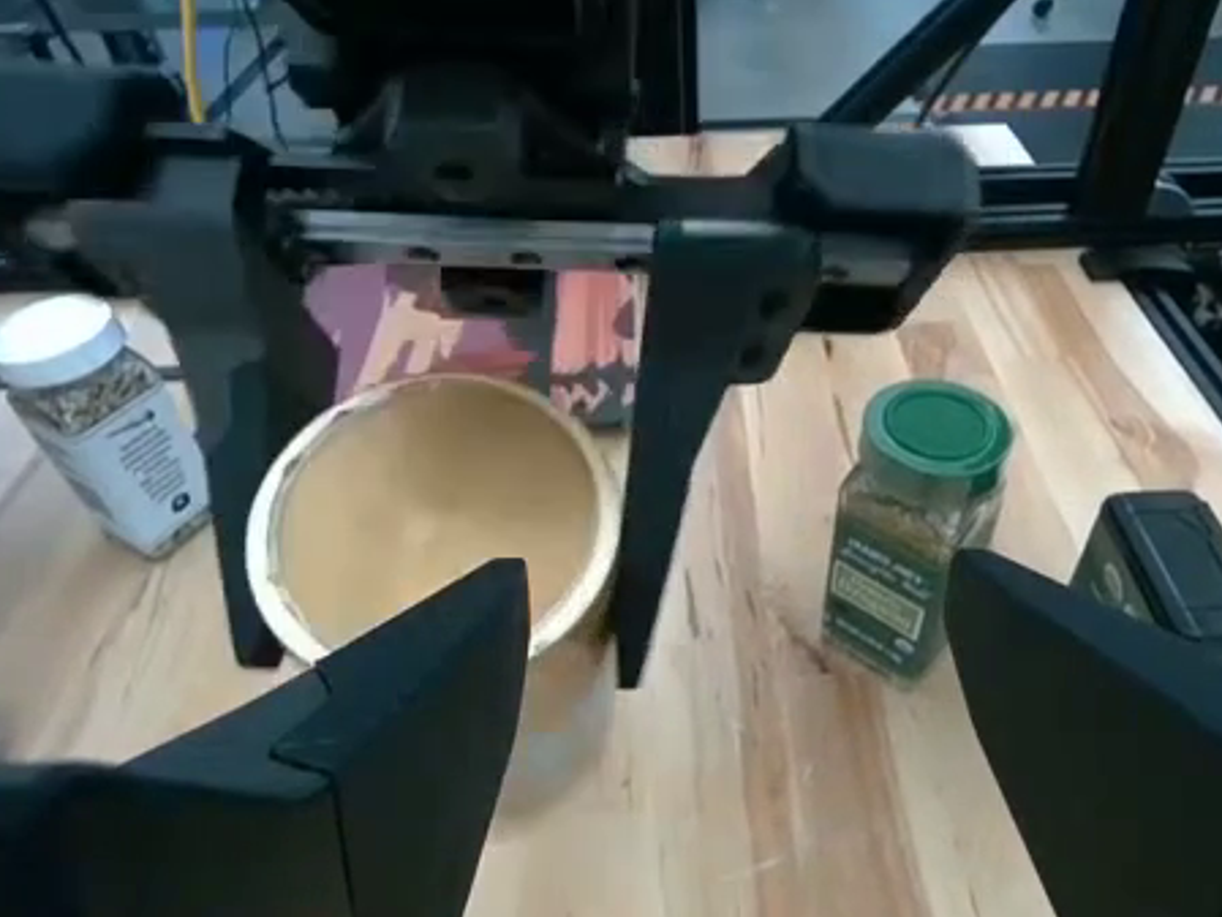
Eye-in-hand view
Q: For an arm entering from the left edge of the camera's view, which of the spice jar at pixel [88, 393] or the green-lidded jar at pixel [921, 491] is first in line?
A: the spice jar
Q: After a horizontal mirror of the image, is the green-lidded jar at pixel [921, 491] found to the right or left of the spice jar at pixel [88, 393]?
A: left
